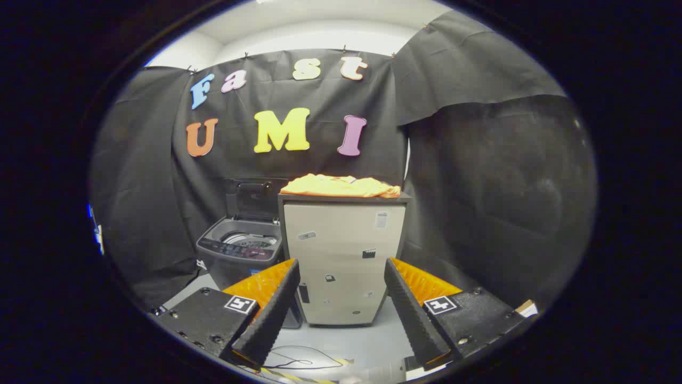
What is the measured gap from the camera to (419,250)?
1.006m

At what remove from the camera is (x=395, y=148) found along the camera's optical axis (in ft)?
3.443

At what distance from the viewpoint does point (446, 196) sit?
2.567 feet

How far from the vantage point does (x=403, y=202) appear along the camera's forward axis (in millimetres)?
505

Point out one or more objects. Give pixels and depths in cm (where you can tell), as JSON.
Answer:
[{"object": "washing machine", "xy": [240, 250]}, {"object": "pale cabinet", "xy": [341, 261], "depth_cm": 54.0}, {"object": "yellow-orange garment", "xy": [341, 186]}]

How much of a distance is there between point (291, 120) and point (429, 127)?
0.831 metres

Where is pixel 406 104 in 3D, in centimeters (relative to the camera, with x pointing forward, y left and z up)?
(88.7, -38.1, 64.2)

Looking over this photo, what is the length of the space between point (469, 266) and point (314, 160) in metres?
1.131

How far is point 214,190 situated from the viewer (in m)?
0.987

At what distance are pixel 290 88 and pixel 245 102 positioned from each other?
1.076ft

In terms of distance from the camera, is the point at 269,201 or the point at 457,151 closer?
the point at 457,151

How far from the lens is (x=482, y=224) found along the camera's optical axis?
56.1 centimetres

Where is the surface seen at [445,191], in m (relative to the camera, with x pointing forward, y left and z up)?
(0.791, -0.518, 0.015)

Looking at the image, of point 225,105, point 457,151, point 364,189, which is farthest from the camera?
point 225,105

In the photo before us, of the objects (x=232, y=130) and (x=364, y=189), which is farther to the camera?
(x=232, y=130)

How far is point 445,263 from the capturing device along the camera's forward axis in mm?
766

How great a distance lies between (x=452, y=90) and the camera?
0.521 metres

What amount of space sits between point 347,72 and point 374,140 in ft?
2.006
